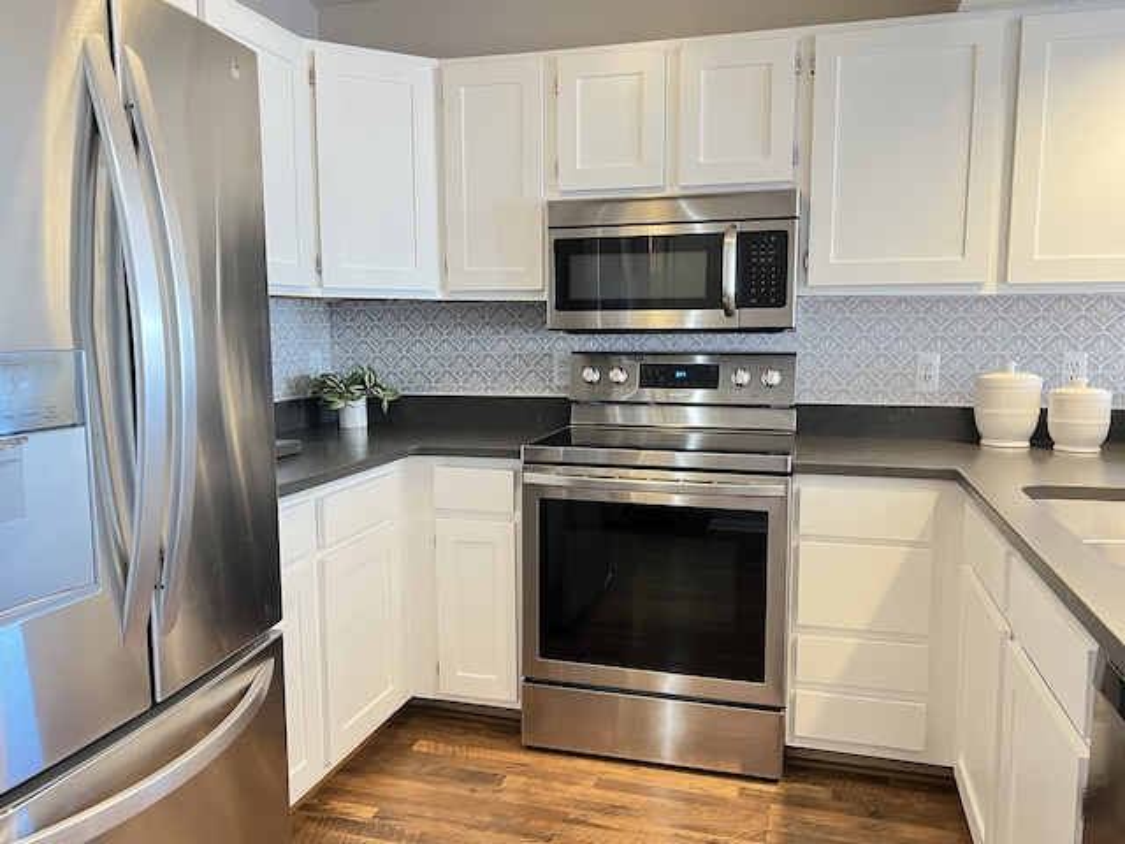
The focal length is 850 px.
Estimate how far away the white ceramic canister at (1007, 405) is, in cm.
244.9
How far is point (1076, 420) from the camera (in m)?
2.348
